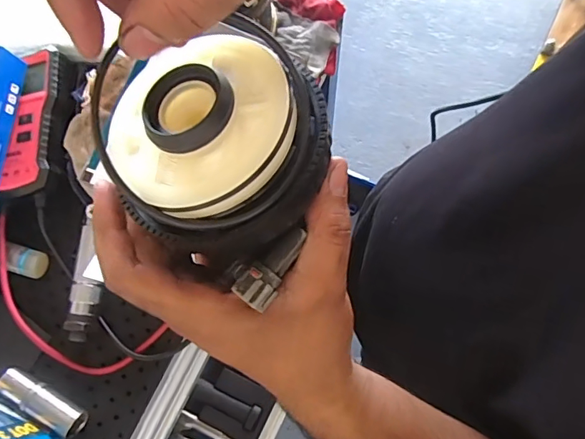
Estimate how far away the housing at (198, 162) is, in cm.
20.4
